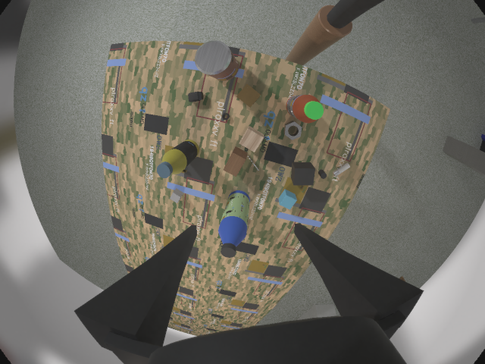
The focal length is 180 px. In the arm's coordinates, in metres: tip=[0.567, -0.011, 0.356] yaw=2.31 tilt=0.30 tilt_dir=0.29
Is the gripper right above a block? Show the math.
Block: pixel (236, 161)
Where the gripper would land: (255, 146)
Gap right in the image: about -0.042 m
Gap up in the image: about -0.034 m
Image right, in the arm's axes = (cos(yaw), sin(yaw)) = (cos(2.31), sin(2.31)) = (-0.674, 0.739)
Image up, in the arm's axes = (-sin(yaw), cos(yaw)) = (-0.739, -0.674)
Move = gap right * image right + gap up * image up = -0.042 * (-0.674, 0.739) + (-0.034) * (-0.739, -0.674) = (0.053, -0.008) m
Goal = tip + move = (0.567, -0.011) + (0.053, -0.008) = (0.620, -0.019) m
Distance to move = sqrt(0.053^2 + (-0.008)^2) = 0.054 m
Lined up (within 0.02 m)? 0.054 >= 0.02, so no
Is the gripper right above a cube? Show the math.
Cube: pixel (252, 138)
Where the gripper would land: (255, 146)
Gap right in the image: about -0.007 m
Gap up in the image: about 0.017 m
Image right, in the arm's axes = (cos(yaw), sin(yaw)) = (cos(2.31), sin(2.31)) = (-0.674, 0.739)
Image up, in the arm's axes = (-sin(yaw), cos(yaw)) = (-0.739, -0.674)
Move = gap right * image right + gap up * image up = -0.007 * (-0.674, 0.739) + 0.017 * (-0.739, -0.674) = (-0.008, -0.017) m
Goal = tip + move = (0.567, -0.011) + (-0.008, -0.017) = (0.559, -0.028) m
Distance to move = sqrt((-0.008)^2 + (-0.017)^2) = 0.019 m
Lined up (within 0.02 m)? 0.019 < 0.02, so yes
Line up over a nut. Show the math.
Nut: pixel (294, 135)
Where the gripper would land: (255, 146)
Gap right in the image: about 0.092 m
Gap up in the image: about 0.026 m
Image right, in the arm's axes = (cos(yaw), sin(yaw)) = (cos(2.31), sin(2.31)) = (-0.674, 0.739)
Image up, in the arm's axes = (-sin(yaw), cos(yaw)) = (-0.739, -0.674)
Move = gap right * image right + gap up * image up = 0.092 * (-0.674, 0.739) + 0.026 * (-0.739, -0.674) = (-0.081, 0.050) m
Goal = tip + move = (0.567, -0.011) + (-0.081, 0.050) = (0.486, 0.039) m
Distance to move = sqrt((-0.081)^2 + 0.050^2) = 0.095 m
Lined up before the move (within 0.02 m)? 0.095 >= 0.02, so no
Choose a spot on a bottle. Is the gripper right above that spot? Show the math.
Bottle: pixel (300, 108)
Where the gripper would land: (255, 146)
Gap right in the image: about 0.078 m
Gap up in the image: about 0.096 m
Image right, in the arm's axes = (cos(yaw), sin(yaw)) = (cos(2.31), sin(2.31)) = (-0.674, 0.739)
Image up, in the arm's axes = (-sin(yaw), cos(yaw)) = (-0.739, -0.674)
Move = gap right * image right + gap up * image up = 0.078 * (-0.674, 0.739) + 0.096 * (-0.739, -0.674) = (-0.124, -0.007) m
Goal = tip + move = (0.567, -0.011) + (-0.124, -0.007) = (0.443, -0.018) m
Distance to move = sqrt((-0.124)^2 + (-0.007)^2) = 0.124 m
Lined up (within 0.02 m)? 0.124 >= 0.02, so no
